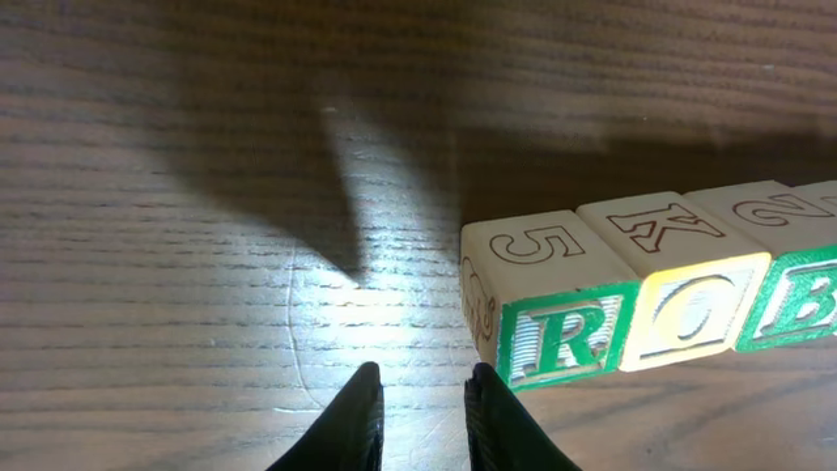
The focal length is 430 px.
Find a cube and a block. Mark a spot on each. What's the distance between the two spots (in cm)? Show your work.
Cube: pixel (772, 211), depth ≈ 10.1 cm
Block: pixel (699, 263), depth ≈ 8.5 cm
Offset across the image ≈ 3.0 cm
Depth offset = 10.1 − 8.5 = 1.6 cm
Distance = √(offset across the image² + depth offset²) = √(3.0² + 1.6²) = 3.4 cm
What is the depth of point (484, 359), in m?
0.098
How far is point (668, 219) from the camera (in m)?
0.099
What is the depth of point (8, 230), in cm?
8.7
